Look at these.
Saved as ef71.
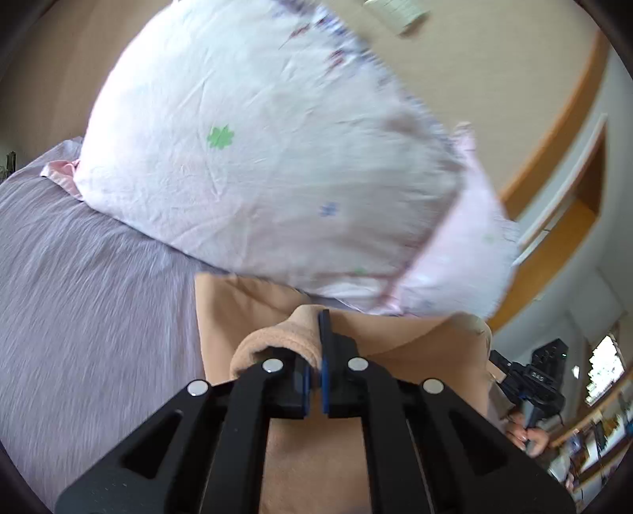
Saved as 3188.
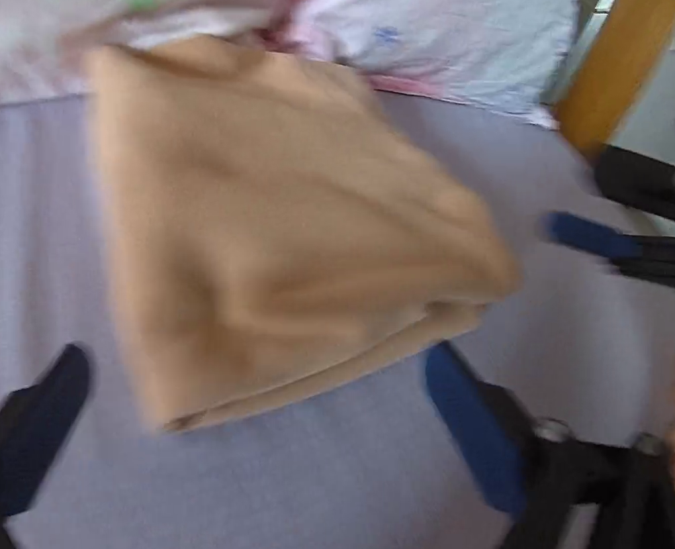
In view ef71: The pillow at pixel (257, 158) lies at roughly 20 cm from the camera.
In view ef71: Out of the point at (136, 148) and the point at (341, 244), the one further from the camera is the point at (341, 244).
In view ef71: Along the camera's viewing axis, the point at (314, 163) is 22 cm out.
